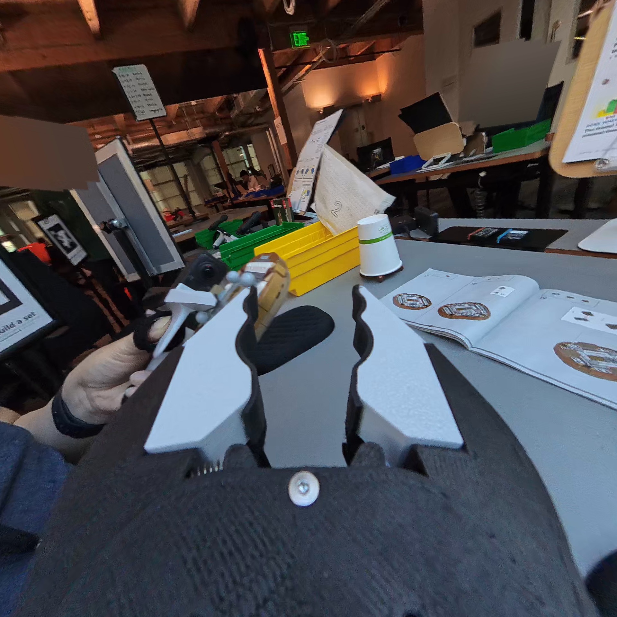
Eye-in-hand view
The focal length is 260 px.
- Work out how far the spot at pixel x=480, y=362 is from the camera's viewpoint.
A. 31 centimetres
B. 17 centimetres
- A.
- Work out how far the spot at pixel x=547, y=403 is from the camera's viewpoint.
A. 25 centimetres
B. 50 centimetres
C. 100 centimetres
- A.
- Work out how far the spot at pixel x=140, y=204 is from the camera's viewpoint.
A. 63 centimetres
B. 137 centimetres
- A.
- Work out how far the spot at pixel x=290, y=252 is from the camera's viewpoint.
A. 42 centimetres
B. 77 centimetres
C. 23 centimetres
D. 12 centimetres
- B.
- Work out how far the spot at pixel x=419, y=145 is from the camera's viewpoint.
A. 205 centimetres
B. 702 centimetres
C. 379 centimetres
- A.
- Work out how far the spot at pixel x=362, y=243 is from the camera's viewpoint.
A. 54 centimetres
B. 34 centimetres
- A.
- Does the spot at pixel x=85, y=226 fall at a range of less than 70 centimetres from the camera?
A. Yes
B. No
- B.
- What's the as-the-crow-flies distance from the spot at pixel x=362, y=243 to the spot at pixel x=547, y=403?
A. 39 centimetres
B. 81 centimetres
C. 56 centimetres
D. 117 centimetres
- A.
